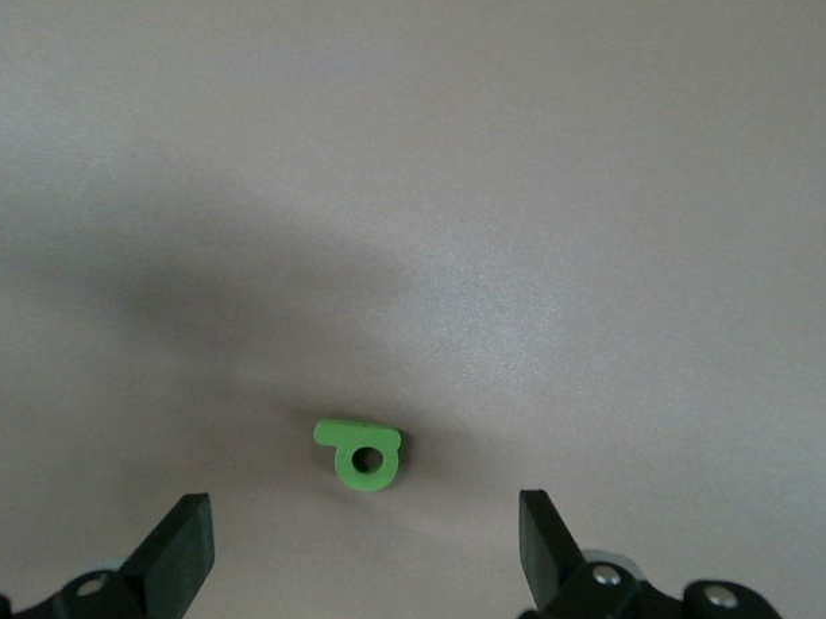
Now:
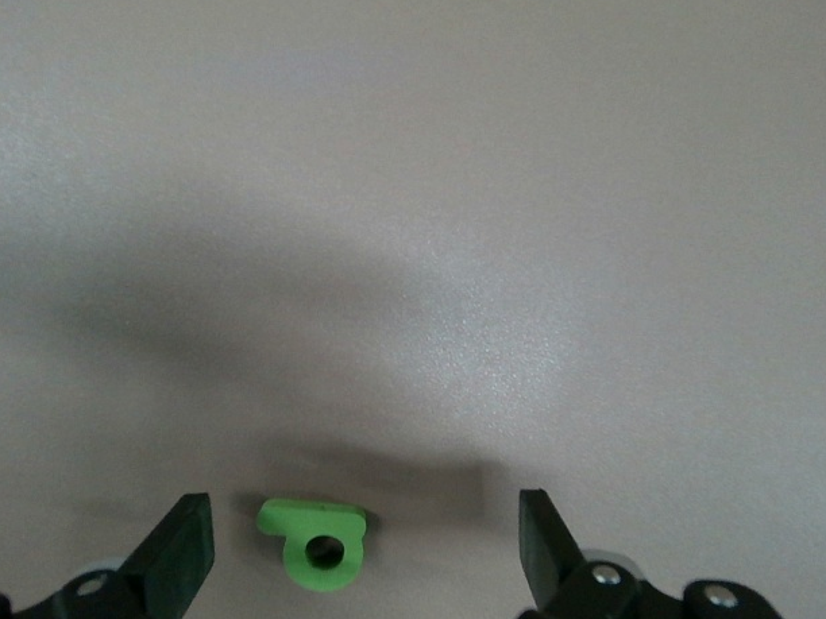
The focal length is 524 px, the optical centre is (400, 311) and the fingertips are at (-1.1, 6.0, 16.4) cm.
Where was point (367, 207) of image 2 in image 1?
[371, 200]
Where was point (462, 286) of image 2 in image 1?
[461, 274]
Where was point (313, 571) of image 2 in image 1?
[358, 475]
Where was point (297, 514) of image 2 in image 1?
[346, 429]
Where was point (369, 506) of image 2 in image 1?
[402, 426]
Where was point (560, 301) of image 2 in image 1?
[551, 288]
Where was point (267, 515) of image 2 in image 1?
[322, 430]
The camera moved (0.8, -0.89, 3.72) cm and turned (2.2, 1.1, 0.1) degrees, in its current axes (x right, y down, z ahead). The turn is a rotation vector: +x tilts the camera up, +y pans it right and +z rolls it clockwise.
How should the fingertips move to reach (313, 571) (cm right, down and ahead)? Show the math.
Same point in image 1: (358, 475)
Lens distortion: small
Without the rotation = (358, 475) rotated by (-2.2, -1.1, -0.1) degrees = (348, 498)
Disparity in y = 498 − 571 = -73 px
Pixels from centre = 498 − 311 = 187 px
Depth = (focal length × move down − pixels from centre × move ahead) ÷ disparity = (524 × (-0.89) − 187 × 3.72) ÷ (-73) = (-466.36 − 695.64) ÷ (-73) = -1162 ÷ (-73) = 15.9 cm
Right of the camera = (x − centre x) × depth ÷ focal length = (313 − 400) × 15.9 ÷ 524 = -2.6 cm
Down from the camera = (y − centre y) × depth ÷ focal length = (571 − 311) × 15.9 ÷ 524 = 7.9 cm
From the fingertips = (right, down, depth) − fingertips = (-2.6, 7.9, 15.9) − (-1.1, 6.0, 16.4) = (-1.5, 1.9, -0.5) cm
Would closing now pinch that exact spot? no
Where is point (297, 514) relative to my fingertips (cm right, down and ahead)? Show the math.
Same point in image 1: (346, 429)
Lens distortion: small
Without the rotation = (346, 429) rotated by (-2.2, -1.1, -0.1) degrees = (335, 451)
Disparity in y = 451 − 514 = -63 px
Pixels from centre = 451 − 311 = 140 px
Depth = (focal length × move down − pixels from centre × move ahead) ÷ disparity = (524 × (-0.89) − 140 × 3.72) ÷ (-63) = (-466.36 − 520.8) ÷ (-63) = -987.16 ÷ (-63) = 15.7 cm
Right of the camera = (x − centre x) × depth ÷ focal length = (297 − 400) × 15.7 ÷ 524 = -3.1 cm
Down from the camera = (y − centre y) × depth ÷ focal length = (514 − 311) × 15.7 ÷ 524 = 6.1 cm
From the fingertips = (right, down, depth) − fingertips = (-3.1, 6.1, 15.7) − (-1.1, 6.0, 16.4) = (-2.0, 0.1, -0.7) cm
Would closing now pinch that exact spot? maybe
